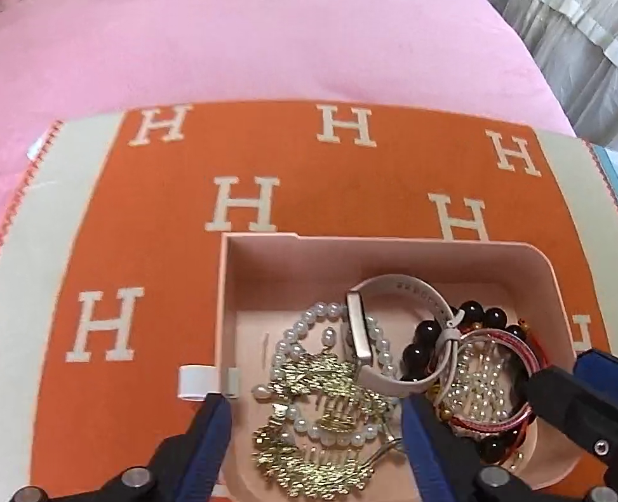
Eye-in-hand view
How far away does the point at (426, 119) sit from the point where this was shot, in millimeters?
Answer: about 312 millimeters
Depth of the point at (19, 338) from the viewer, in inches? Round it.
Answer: about 8 inches
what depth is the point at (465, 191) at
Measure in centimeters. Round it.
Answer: about 27 centimeters
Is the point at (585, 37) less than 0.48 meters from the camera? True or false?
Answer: false
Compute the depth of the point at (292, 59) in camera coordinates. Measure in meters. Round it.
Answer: about 0.57 meters
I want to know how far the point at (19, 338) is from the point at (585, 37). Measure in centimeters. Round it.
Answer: about 159 centimeters
